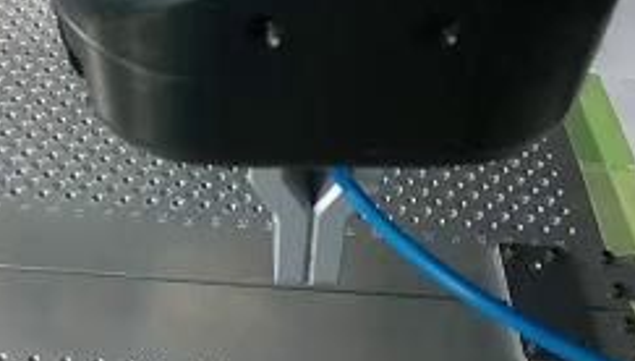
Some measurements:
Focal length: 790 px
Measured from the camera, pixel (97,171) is 59.6 cm away.
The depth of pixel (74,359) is 48.5 cm.
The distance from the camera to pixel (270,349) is 51.3 cm.
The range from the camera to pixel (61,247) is 54.2 cm.
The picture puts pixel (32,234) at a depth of 54.6 cm.
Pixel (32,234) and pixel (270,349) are 18.9 cm apart.
